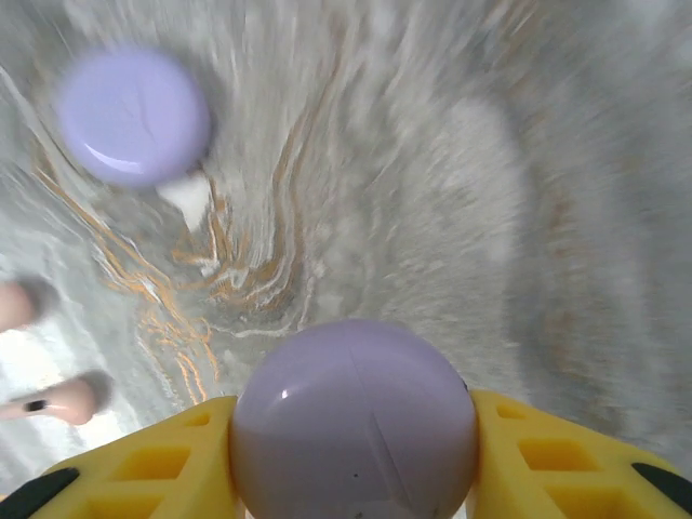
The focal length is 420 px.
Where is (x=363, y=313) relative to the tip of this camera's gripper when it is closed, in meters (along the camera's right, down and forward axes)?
(0.006, -0.014, 0.077)

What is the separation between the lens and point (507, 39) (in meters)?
0.181

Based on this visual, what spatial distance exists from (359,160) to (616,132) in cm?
11.8

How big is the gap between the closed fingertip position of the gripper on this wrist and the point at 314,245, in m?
0.086

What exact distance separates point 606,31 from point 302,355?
0.674 feet

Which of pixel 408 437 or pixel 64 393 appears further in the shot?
pixel 64 393

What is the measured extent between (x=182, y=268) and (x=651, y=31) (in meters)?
0.230

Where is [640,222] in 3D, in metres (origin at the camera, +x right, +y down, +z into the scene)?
(0.132, -0.017, 0.188)

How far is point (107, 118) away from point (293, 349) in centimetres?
11.4

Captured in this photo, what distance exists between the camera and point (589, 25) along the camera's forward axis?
186 mm

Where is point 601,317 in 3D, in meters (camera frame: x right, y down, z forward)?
(0.112, 0.025, 0.184)

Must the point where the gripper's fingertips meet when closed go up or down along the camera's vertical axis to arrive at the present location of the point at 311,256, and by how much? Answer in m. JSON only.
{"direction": "up", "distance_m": 0.037}

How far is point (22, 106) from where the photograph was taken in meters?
0.154

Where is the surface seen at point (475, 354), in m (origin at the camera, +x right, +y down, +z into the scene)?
(0.053, 0.039, 0.176)

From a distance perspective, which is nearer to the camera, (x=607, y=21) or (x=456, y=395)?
(x=456, y=395)

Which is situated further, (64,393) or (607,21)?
(607,21)

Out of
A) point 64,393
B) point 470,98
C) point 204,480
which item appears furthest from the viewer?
point 470,98

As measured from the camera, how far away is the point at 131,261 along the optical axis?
6.23 inches

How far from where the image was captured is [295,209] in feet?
0.548

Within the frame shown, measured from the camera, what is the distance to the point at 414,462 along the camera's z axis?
0.073 metres

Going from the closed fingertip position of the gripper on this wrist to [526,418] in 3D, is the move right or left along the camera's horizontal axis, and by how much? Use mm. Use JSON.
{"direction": "right", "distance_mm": 32}

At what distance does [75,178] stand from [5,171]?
0.024 m

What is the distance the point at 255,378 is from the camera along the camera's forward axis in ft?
0.254

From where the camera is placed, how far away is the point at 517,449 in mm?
68

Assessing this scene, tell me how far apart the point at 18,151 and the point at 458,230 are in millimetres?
171

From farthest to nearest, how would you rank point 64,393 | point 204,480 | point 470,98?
point 470,98
point 64,393
point 204,480

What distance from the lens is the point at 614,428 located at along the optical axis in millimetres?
184
